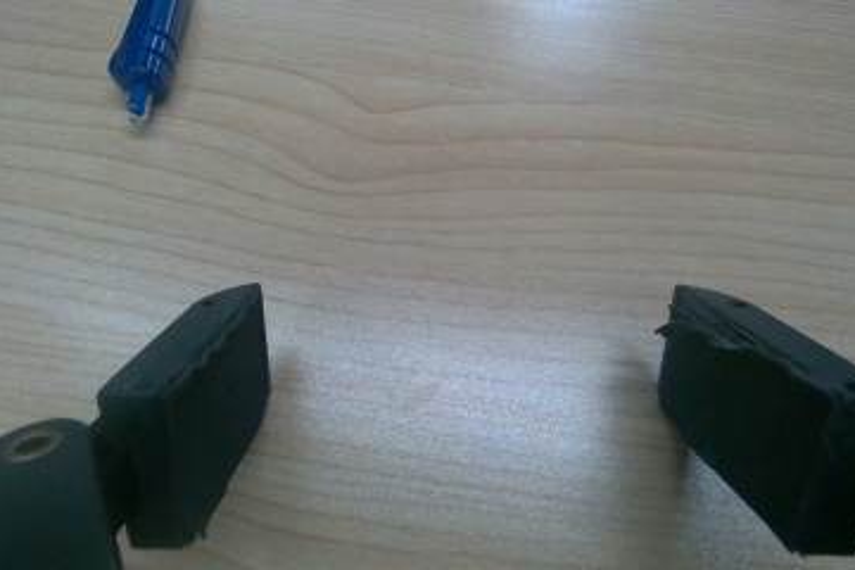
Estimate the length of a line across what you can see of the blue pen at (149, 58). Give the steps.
Real size ≈ 1.5 cm
Endpoints: (117, 51), (175, 64)
Apparent size = √((175 - 117)² + (64 - 51)²) = 59 px
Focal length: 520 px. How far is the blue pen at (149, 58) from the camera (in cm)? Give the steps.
Depth = focal length · real size / apparent size = 520 · 1.5 / 59 = 13.2 cm
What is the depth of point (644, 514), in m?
0.093
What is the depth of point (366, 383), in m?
0.104
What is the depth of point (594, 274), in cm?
11.6
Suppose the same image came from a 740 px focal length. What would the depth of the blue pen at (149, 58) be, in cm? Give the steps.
Depth = focal length · real size / apparent size = 740 · 1.5 / 59 = 18.8 cm
